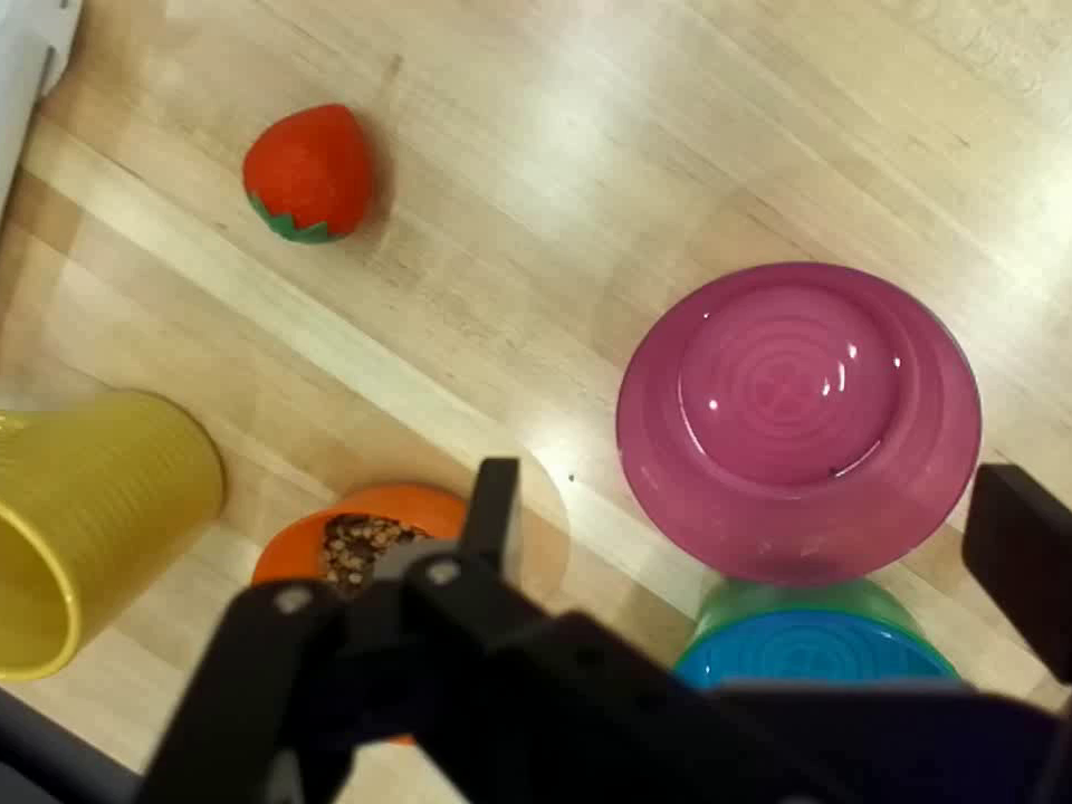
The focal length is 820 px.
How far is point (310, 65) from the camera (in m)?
0.308
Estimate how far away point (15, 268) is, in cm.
36.7
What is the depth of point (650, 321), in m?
0.321
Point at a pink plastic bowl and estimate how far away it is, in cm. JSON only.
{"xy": [801, 417], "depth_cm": 31.6}
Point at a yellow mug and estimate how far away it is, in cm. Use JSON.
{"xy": [37, 528], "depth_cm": 28.7}
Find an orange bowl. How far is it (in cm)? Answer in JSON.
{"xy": [429, 509], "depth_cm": 34.5}
